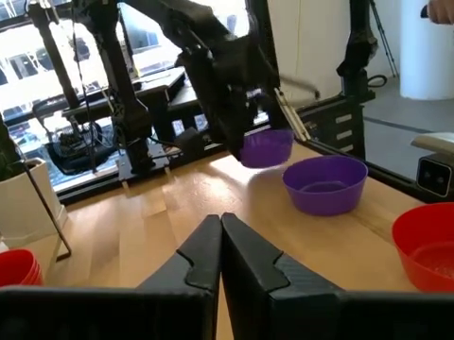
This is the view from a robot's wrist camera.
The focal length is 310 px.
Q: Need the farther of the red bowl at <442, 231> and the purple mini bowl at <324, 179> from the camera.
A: The purple mini bowl
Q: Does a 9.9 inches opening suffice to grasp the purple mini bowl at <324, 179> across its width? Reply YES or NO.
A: YES
